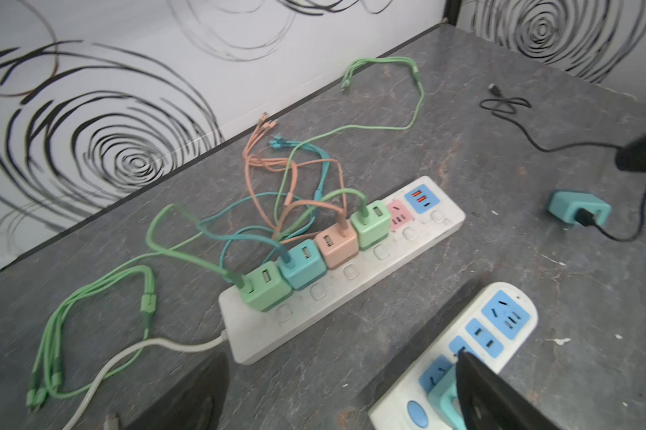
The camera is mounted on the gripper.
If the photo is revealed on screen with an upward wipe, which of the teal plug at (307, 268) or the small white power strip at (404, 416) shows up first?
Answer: the small white power strip
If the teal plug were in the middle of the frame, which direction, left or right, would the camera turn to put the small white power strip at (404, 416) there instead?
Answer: right
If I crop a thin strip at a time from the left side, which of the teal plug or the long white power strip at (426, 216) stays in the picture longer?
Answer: the long white power strip
